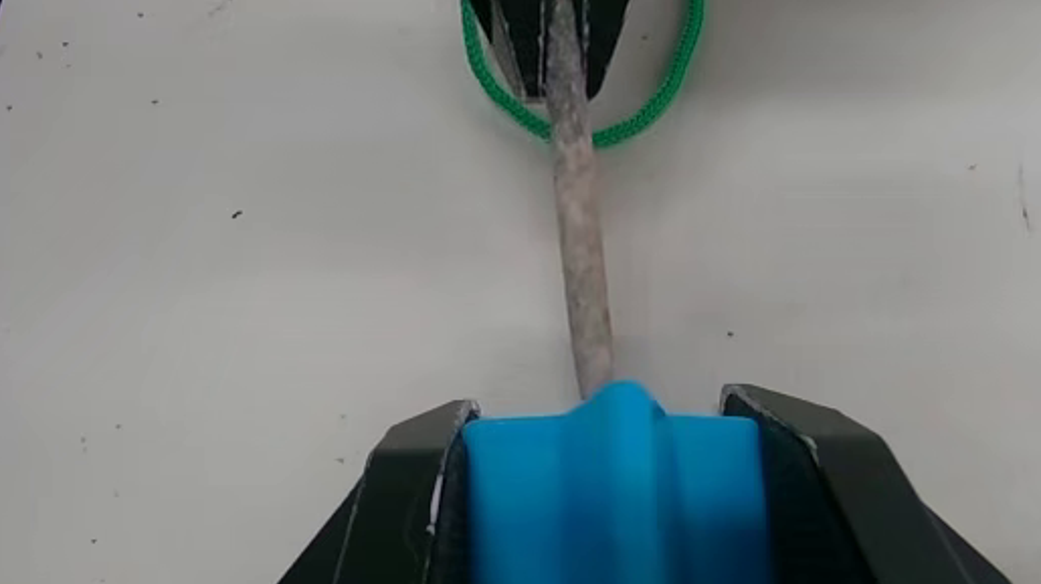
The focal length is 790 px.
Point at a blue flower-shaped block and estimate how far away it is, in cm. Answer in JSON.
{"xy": [617, 550], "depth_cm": 7.3}
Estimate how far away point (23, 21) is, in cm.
13.8
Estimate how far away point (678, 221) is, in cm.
11.4
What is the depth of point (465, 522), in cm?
8.0
